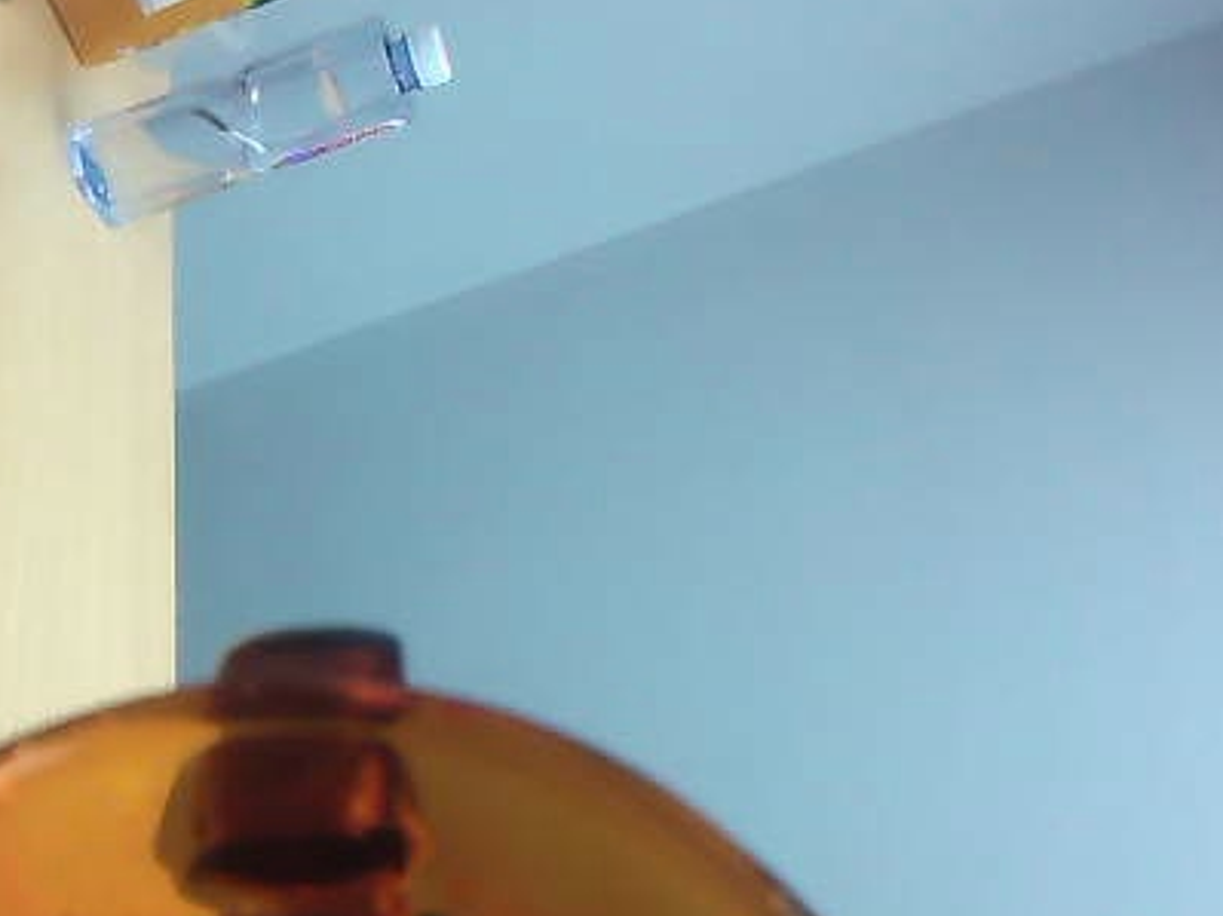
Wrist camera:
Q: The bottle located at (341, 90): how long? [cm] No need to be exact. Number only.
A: 23
